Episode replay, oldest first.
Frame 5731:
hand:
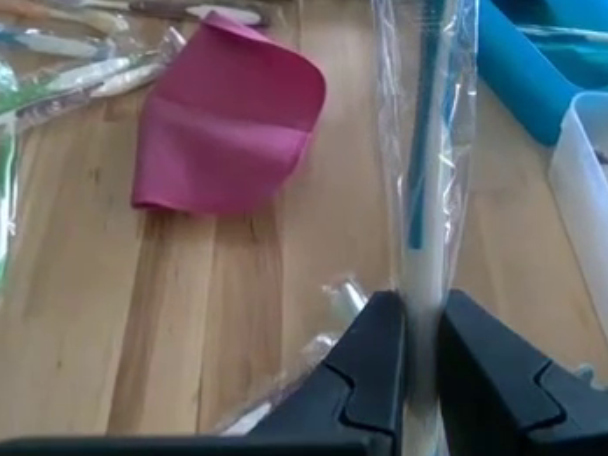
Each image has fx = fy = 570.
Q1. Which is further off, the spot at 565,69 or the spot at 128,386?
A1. The spot at 565,69

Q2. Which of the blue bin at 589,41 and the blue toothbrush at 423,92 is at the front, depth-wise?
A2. The blue toothbrush

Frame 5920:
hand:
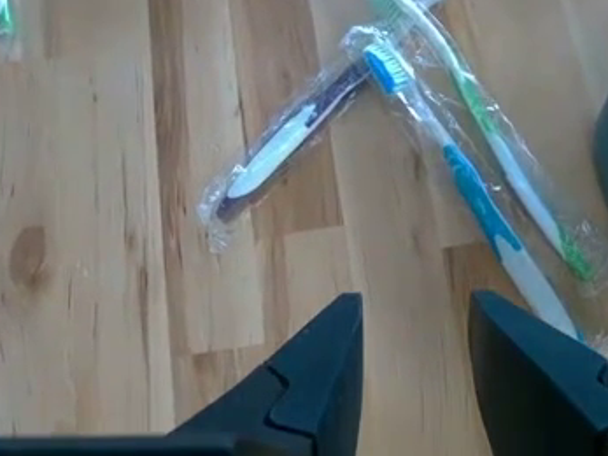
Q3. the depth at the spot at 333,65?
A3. 29.3 cm

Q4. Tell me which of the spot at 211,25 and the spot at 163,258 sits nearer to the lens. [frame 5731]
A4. The spot at 163,258

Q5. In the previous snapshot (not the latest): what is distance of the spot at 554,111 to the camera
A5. 39.6 cm

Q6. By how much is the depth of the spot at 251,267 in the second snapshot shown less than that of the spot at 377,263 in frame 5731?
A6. 8.7 cm

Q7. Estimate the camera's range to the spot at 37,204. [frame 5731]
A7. 38.0 cm

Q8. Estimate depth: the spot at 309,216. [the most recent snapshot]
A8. 27.8 cm

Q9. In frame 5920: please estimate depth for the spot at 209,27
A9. 30.9 cm

